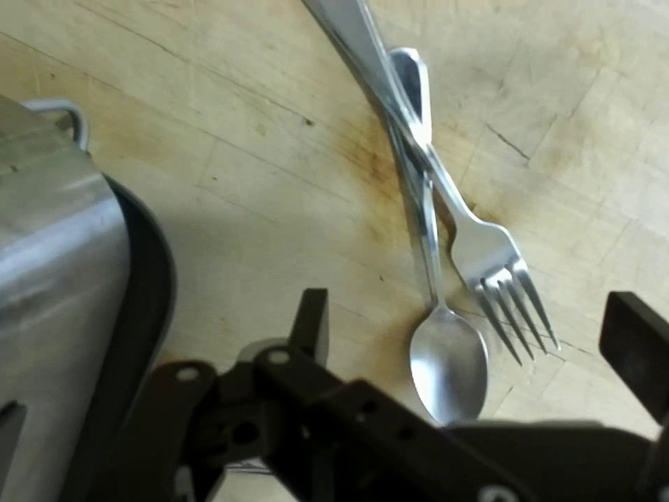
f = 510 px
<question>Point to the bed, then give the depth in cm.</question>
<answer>not in view</answer>
<question>What's the depth to the surface at (519, 322) (cm)?</question>
<answer>23.0 centimetres</answer>
<question>what is distance of the fork @ (485, 244) to the camera
Answer in cm.</question>
<answer>21.7 centimetres</answer>
